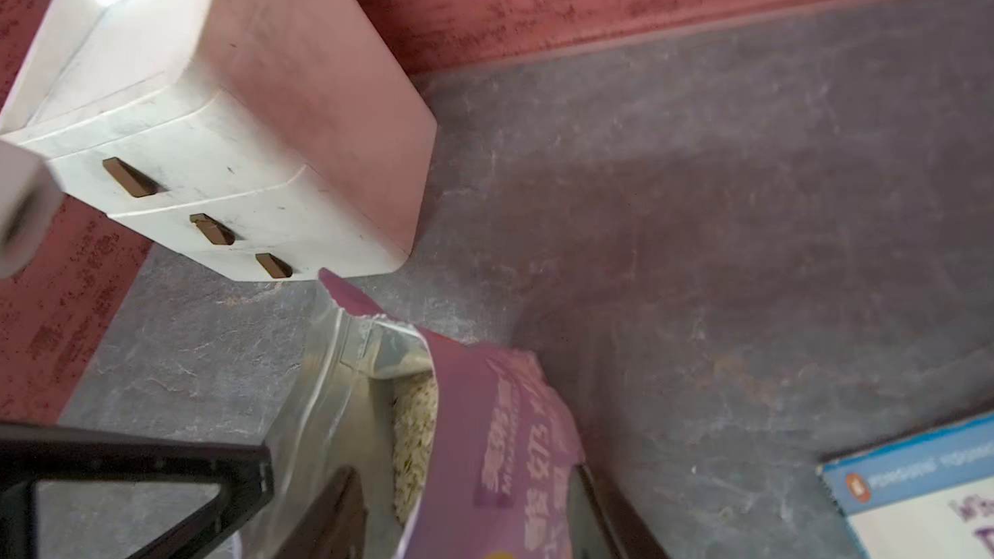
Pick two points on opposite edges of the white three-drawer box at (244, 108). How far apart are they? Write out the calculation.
Actual size ≈ 29.9 cm
Edges: (97, 209), (370, 23)
Size in pixels = √((370 − 97)² + (209 − 23)²) = 330 px
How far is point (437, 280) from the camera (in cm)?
43.2
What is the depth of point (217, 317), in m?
0.547
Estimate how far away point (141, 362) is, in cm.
57.0
